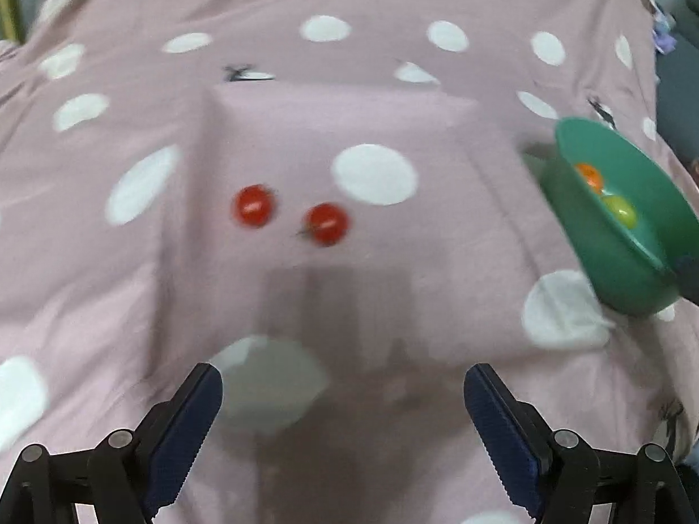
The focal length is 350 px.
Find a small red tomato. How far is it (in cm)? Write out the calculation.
Pixel: (254, 202)
Endpoints: (244, 224), (264, 186)
Size in pixels = √((264 - 244)² + (224 - 186)²) = 43 px
Actual size ≈ 2.9 cm
Distance = focal length × actual size / size in pixels = 350 × 2.9 / 43 = 23.6 cm
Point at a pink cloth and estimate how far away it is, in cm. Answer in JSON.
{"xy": [90, 264], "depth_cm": 19.1}
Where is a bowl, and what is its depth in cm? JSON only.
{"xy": [625, 264], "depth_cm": 18.8}
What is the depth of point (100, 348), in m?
0.157
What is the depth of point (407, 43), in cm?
43.4
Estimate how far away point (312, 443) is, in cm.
15.6
